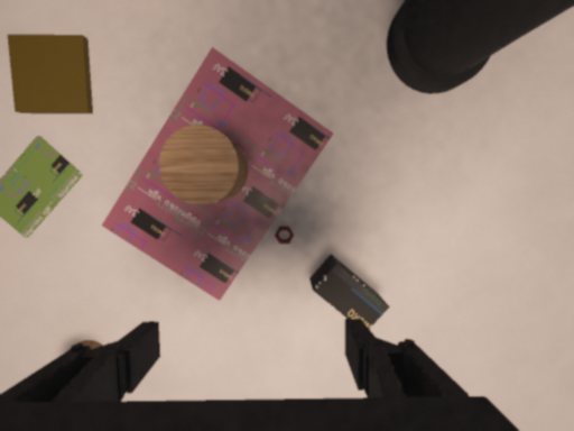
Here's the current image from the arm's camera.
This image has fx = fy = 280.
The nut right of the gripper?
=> yep
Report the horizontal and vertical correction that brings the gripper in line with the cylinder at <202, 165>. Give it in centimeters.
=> 4.1 cm left and 10.0 cm up in the gripper's own frame.
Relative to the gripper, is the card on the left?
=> yep
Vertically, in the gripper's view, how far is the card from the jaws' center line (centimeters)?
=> Jog 8.7 cm up.
